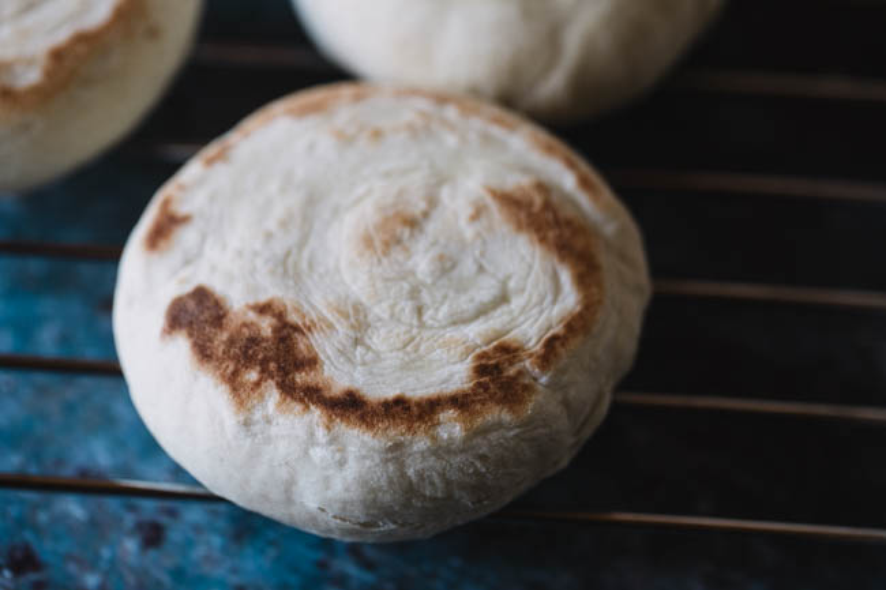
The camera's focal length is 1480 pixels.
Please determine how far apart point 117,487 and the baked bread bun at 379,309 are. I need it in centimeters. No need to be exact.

6 cm

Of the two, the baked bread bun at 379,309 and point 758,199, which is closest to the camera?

the baked bread bun at 379,309

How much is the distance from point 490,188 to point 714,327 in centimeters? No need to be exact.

6 cm

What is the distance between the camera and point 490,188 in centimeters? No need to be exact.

27 cm

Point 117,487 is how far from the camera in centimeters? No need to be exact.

27 cm

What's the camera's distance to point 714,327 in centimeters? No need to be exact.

30 cm

